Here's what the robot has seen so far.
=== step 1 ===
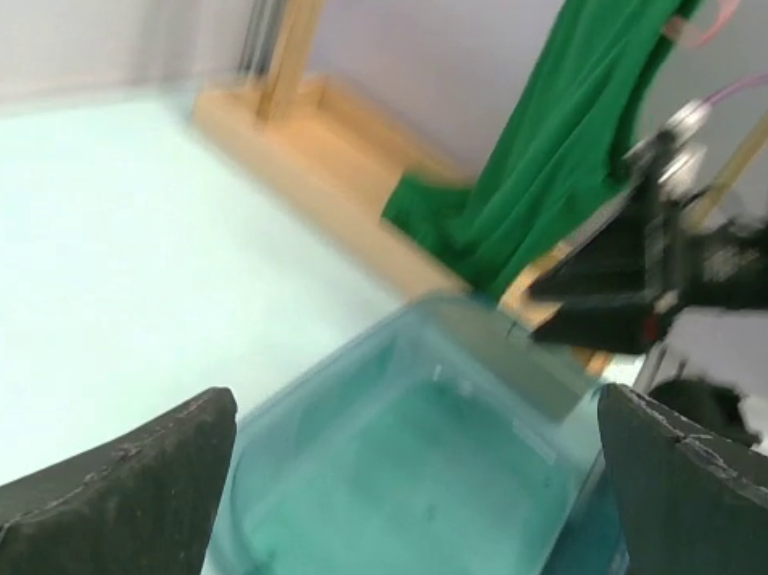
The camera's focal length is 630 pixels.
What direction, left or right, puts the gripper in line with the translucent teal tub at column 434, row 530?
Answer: Right.
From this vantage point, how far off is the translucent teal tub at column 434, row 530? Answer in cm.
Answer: 49.3 cm.
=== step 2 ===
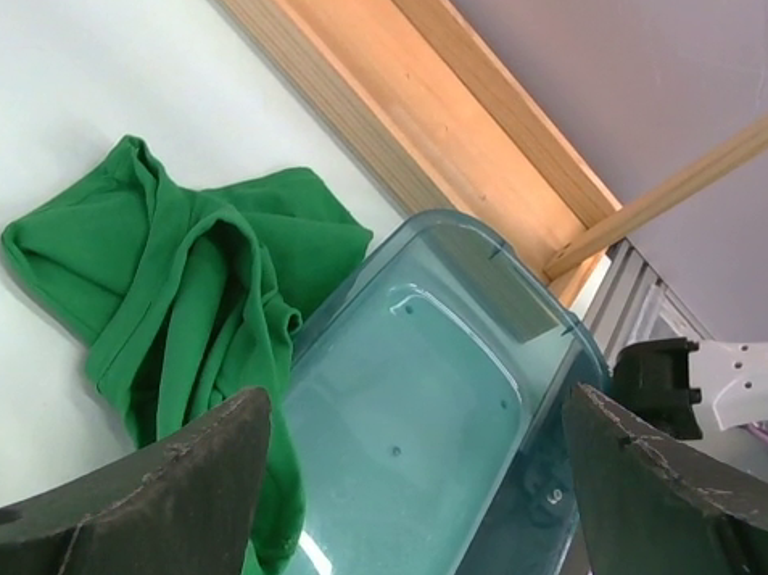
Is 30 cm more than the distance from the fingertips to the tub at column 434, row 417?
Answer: Nope.
